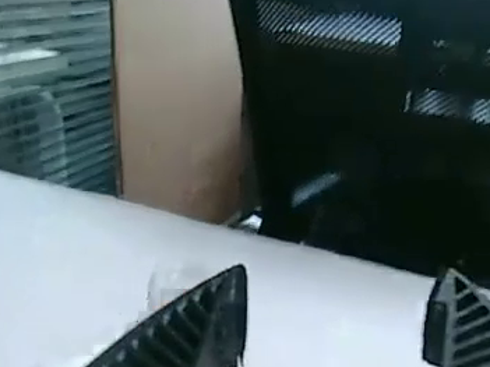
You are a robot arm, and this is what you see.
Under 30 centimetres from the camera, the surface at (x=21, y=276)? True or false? False
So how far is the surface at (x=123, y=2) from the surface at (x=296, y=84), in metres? Looks like 0.411 metres.
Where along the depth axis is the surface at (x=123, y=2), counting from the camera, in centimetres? 87.8 centimetres from the camera.
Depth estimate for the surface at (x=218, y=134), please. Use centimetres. Approximately 116.0 centimetres.
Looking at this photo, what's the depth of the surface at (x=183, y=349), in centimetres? About 10.7 centimetres.
